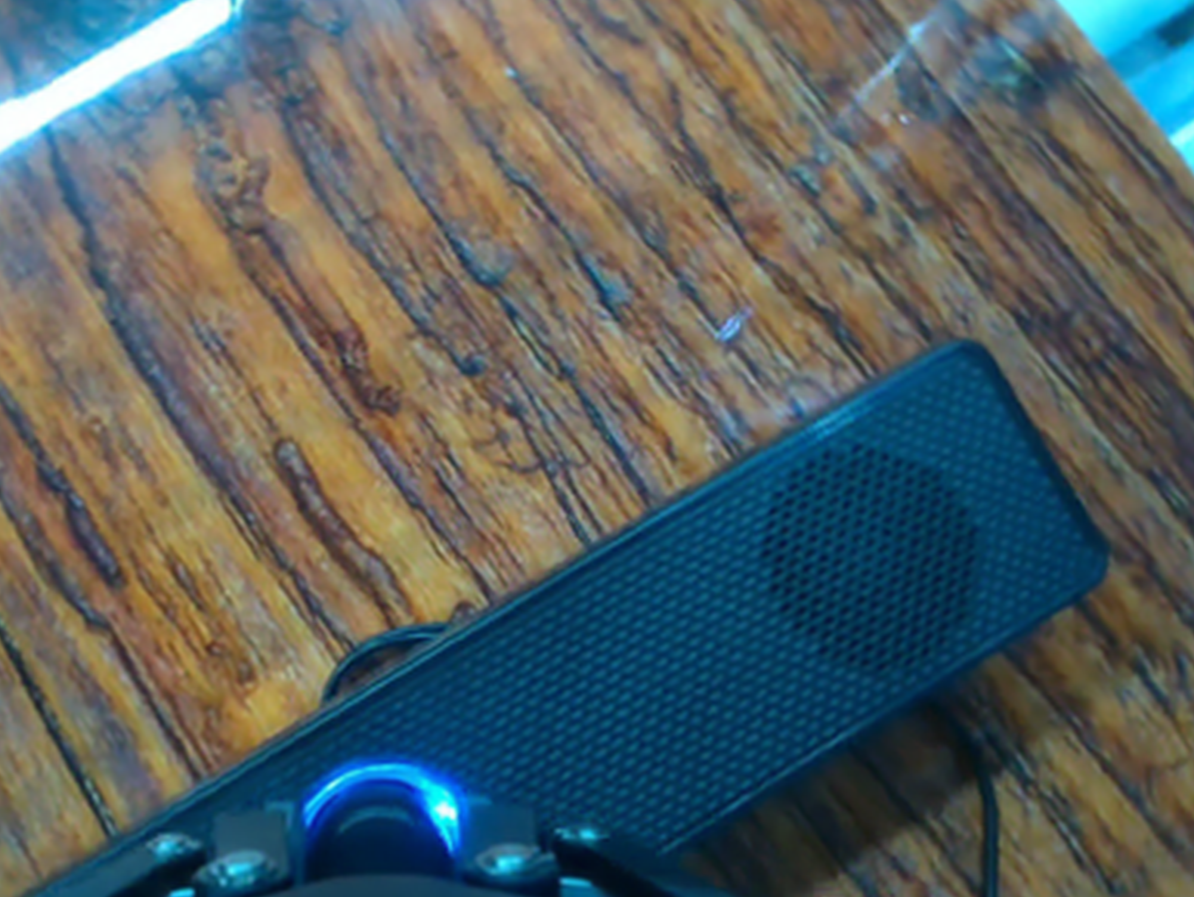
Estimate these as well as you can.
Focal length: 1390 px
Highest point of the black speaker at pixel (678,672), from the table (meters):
0.063
